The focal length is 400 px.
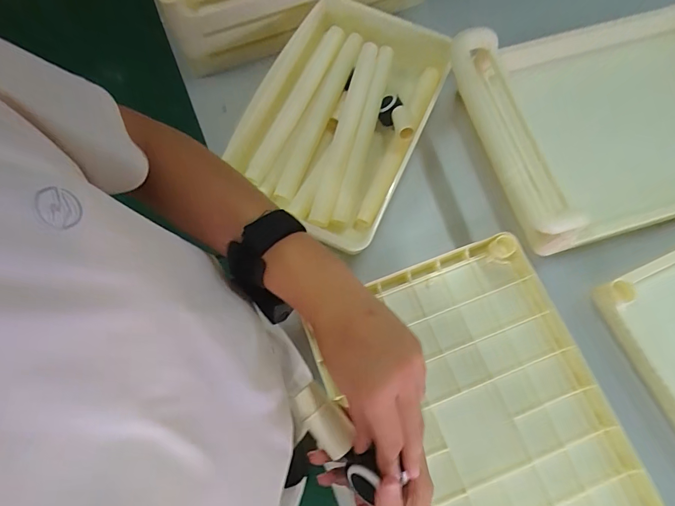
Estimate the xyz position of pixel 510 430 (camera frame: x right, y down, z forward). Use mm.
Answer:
(228, 234, 524)

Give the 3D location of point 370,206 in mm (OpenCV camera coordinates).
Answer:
(53, -75, 639)

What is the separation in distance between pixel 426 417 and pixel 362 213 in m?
0.310

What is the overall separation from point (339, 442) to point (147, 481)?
181mm

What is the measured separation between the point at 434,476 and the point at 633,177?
525 mm

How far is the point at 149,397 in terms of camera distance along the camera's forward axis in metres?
0.188

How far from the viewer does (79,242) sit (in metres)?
0.175

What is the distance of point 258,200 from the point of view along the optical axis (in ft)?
1.097

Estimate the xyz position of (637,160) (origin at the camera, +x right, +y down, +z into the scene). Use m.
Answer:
(0.451, -0.139, 0.600)

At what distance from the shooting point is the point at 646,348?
56.3 centimetres

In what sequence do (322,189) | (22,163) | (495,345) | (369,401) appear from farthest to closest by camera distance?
1. (322,189)
2. (495,345)
3. (369,401)
4. (22,163)

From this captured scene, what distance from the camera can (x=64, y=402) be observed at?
6.33 inches

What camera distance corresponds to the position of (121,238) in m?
0.192

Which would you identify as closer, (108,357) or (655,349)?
(108,357)

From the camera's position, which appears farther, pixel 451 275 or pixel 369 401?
pixel 451 275

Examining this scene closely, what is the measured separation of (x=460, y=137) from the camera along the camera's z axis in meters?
0.689

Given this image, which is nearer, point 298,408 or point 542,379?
point 298,408

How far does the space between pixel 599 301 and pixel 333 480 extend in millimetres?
475

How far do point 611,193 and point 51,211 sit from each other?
0.720m

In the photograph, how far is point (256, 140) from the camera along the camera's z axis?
24.04 inches

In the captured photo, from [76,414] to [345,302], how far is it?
0.182 metres

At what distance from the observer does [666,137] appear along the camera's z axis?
57.4 centimetres

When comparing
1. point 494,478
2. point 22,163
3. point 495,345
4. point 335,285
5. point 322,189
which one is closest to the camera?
point 22,163
